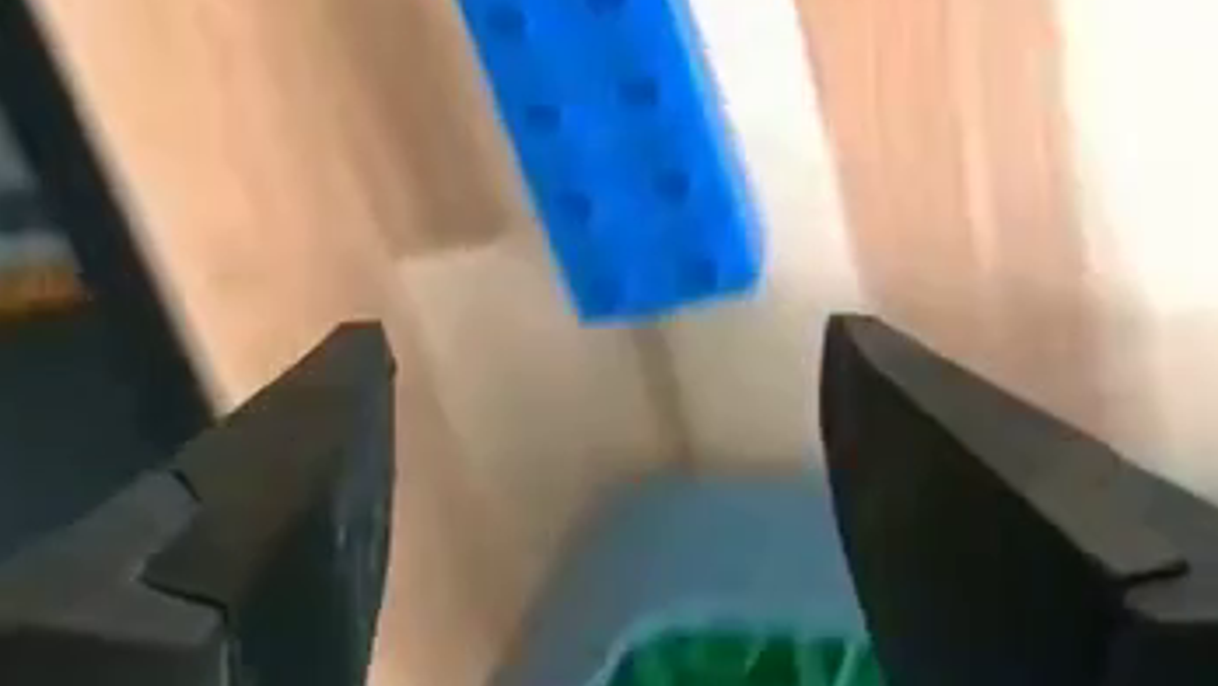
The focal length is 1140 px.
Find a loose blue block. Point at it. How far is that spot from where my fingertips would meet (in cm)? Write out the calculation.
Where the fingertips would meet: pixel (592, 378), depth ≈ 10.9 cm
Loose blue block: pixel (614, 148), depth ≈ 18.6 cm
Forward = object depth − fingertip depth = 18.6 − 10.9 = 7.7 cm
Right of the fingertips ≈ 1.1 cm
Down from the fingertips ≈ -2.5 cm
Straight-line distance = √(forward² + right² + down²) = √(7.7² + 1.1² + (-2.5)²) = 8.2 cm
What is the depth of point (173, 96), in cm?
22.5
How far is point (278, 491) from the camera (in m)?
0.074
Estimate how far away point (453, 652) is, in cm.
26.4
